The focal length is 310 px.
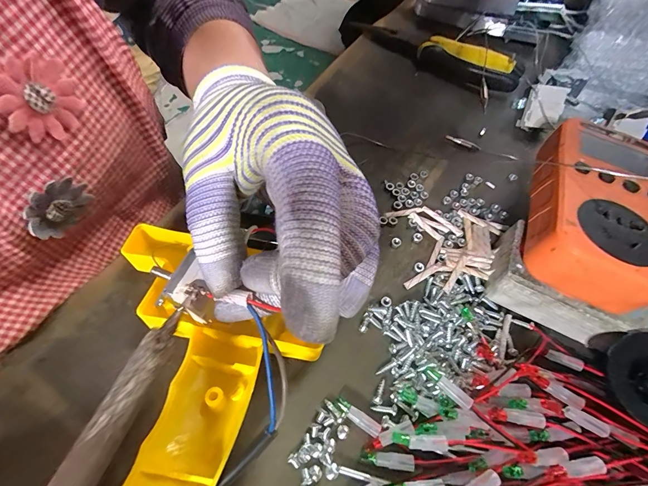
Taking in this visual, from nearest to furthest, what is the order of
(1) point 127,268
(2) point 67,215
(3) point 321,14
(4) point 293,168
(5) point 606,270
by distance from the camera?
(4) point 293,168 < (5) point 606,270 < (2) point 67,215 < (1) point 127,268 < (3) point 321,14

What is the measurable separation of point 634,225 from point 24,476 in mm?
325

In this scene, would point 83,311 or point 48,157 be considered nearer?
point 48,157

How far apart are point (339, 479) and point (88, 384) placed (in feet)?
0.464

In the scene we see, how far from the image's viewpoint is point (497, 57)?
329 mm

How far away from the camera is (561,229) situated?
0.525 ft

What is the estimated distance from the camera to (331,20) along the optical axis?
2.005 meters

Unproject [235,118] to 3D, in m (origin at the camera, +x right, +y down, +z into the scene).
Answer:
(-0.036, -0.051, 0.129)

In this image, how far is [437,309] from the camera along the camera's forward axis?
0.198 meters

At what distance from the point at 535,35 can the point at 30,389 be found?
55.2 centimetres

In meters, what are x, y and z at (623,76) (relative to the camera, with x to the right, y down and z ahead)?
(0.289, -0.161, 0.302)

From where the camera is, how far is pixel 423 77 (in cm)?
33.9

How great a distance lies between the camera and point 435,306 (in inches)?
7.85

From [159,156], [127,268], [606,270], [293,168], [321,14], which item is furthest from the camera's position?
[321,14]

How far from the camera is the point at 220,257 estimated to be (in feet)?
0.435

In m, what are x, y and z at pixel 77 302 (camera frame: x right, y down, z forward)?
(-0.151, 0.036, 0.191)

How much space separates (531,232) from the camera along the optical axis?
18.9 cm

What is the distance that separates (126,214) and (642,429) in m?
0.338

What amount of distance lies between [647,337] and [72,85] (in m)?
0.339

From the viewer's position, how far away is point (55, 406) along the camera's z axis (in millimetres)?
162

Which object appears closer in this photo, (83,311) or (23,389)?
(23,389)

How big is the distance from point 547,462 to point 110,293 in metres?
0.257

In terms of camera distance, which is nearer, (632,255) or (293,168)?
(293,168)
